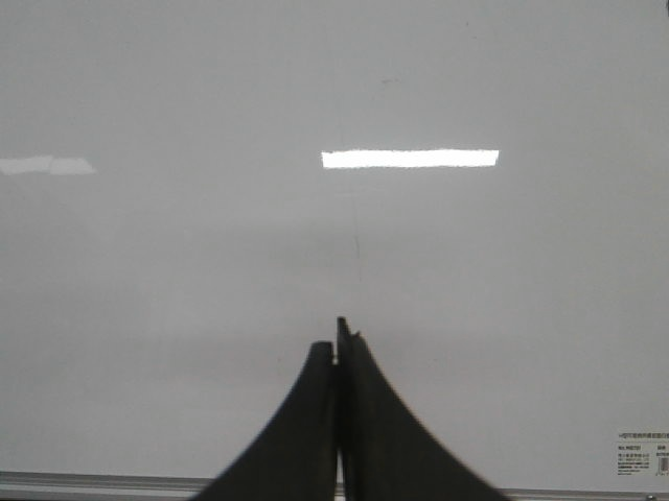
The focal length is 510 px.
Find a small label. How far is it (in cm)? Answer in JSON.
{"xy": [640, 450], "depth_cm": 30.6}
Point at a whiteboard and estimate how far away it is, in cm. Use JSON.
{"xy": [158, 293], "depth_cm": 32.3}
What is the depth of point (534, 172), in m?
0.295
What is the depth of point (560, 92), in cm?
29.2
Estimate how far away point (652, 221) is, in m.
0.290
